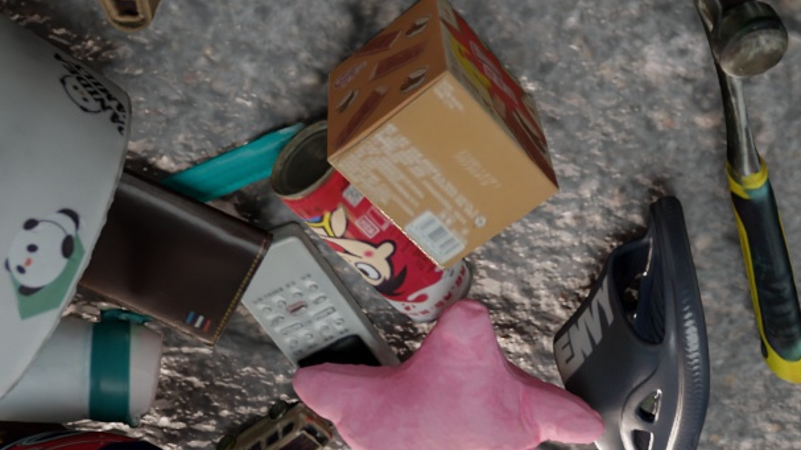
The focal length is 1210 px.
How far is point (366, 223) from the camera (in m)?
0.669
